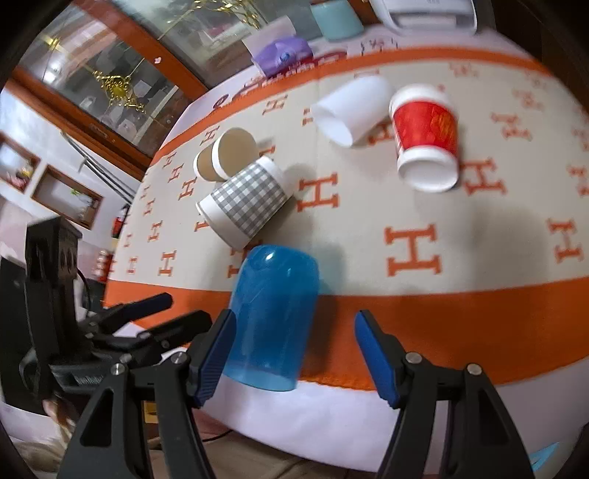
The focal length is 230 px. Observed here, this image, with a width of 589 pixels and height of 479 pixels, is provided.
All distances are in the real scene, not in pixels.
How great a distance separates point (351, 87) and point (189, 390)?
0.283 meters

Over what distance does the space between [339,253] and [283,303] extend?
7.7cm

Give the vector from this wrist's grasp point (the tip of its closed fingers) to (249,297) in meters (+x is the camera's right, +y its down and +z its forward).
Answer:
(-0.032, -0.007, 0.021)

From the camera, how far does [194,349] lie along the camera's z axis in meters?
0.084

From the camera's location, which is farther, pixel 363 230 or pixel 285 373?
pixel 363 230

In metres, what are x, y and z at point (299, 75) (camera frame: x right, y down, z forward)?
(0.009, -0.375, 0.364)

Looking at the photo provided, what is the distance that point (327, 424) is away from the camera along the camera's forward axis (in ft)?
0.487

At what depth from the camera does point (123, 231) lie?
0.525 m

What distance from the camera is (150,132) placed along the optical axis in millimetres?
1155

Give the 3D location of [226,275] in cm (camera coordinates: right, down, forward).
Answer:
(-8.0, 2.6, 25.3)

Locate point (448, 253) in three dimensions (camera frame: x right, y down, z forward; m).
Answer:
(0.123, 0.000, 0.151)

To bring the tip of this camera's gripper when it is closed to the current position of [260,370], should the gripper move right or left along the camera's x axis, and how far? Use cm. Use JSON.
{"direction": "left", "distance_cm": 2.4}

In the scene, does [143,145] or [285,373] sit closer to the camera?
[285,373]

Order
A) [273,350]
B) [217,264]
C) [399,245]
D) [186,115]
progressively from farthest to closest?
[186,115]
[217,264]
[399,245]
[273,350]

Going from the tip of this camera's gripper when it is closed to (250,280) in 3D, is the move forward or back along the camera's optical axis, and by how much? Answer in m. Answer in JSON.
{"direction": "forward", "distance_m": 0.026}

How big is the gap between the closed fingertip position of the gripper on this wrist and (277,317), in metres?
0.020

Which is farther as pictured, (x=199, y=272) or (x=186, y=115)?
(x=186, y=115)

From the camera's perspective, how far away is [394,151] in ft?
0.673

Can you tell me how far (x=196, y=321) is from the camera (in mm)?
136

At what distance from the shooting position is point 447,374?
6.6 centimetres

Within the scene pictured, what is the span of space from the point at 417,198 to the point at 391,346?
0.148 meters

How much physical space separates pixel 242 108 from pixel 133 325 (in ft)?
1.636

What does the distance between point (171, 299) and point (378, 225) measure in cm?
22.6

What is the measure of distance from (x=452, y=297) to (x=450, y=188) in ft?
0.327

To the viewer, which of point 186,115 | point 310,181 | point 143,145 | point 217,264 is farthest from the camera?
point 143,145

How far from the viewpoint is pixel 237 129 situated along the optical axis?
0.853ft

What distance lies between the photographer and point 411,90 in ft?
0.453
